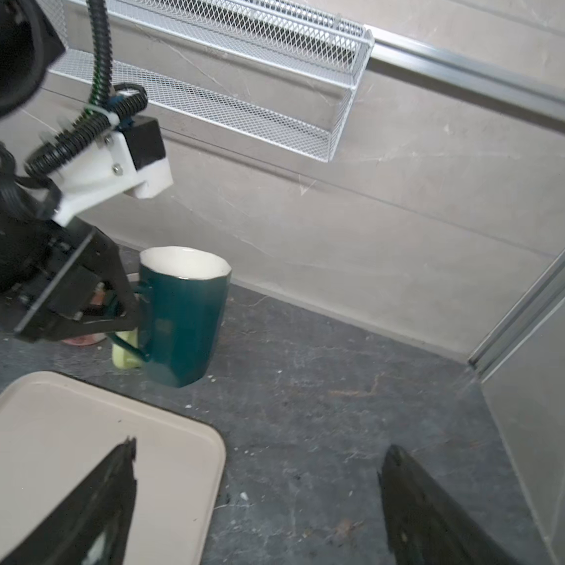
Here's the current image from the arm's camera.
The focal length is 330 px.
<question>In the hand cam, gripper up or down to aim squarely at the beige tray located at (x=38, y=460)?</question>
<answer>Down.</answer>
<question>Looking down the gripper's axis, how far ahead of the tips is the mug located at (x=183, y=317)?</question>
<answer>About 169 millimetres.</answer>
<question>Please check if the fingers are aligned to the mug located at (x=183, y=317) within 39 millimetres. Reply YES or NO.</question>
<answer>NO.</answer>
<question>Compute the lateral displacement of the beige tray located at (x=38, y=460) from the center of the fingertips.</question>
<answer>241 millimetres left.</answer>
